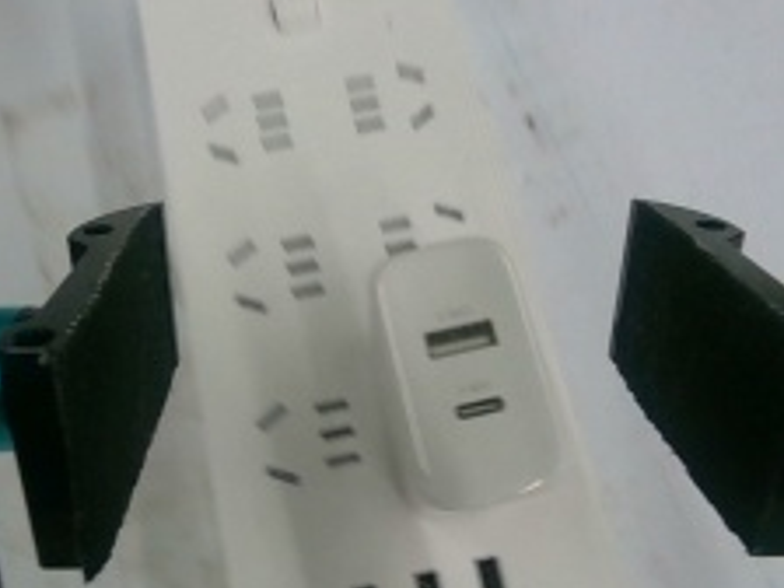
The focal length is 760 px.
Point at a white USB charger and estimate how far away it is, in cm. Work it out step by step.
Position in the image: (463, 383)
Endpoints: (437, 246), (493, 506)
Size in the image = sqrt((493 - 437)^2 + (506 - 246)^2) = 266 px
True size ≈ 6.3 cm
Depth = focal length * true size / size in the image = 760 * 6.3 / 266 = 18.0 cm
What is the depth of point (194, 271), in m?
0.19
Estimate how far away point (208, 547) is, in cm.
19.6
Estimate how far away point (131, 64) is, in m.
0.24
